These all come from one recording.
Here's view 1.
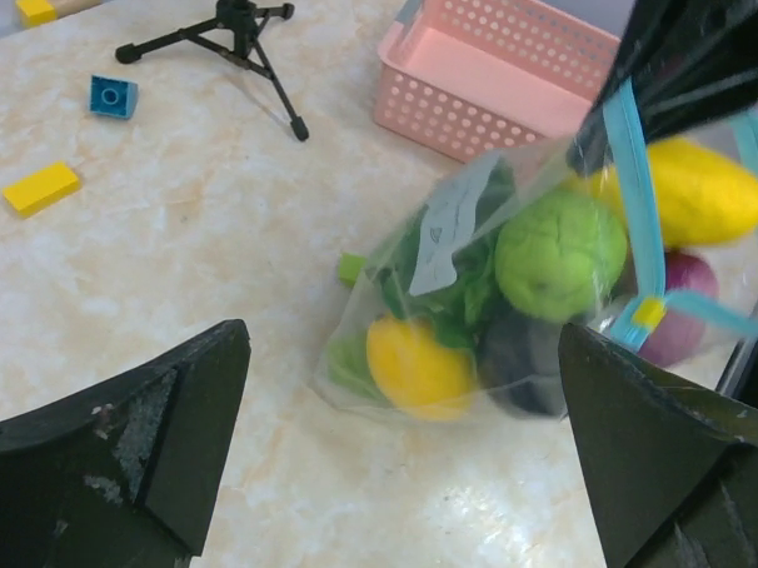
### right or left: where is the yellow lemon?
Right

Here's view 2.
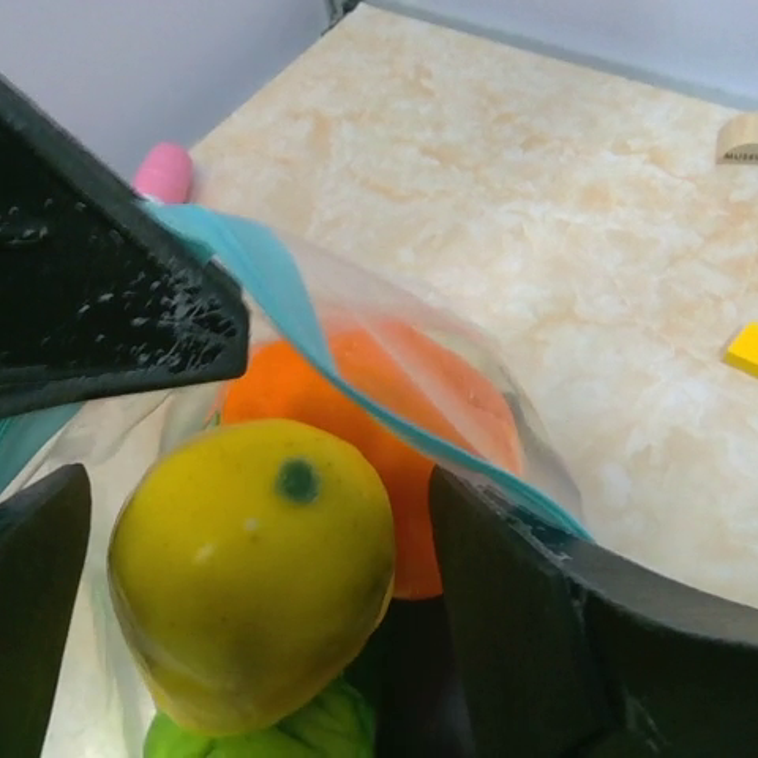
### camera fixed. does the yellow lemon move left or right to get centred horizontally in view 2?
Right

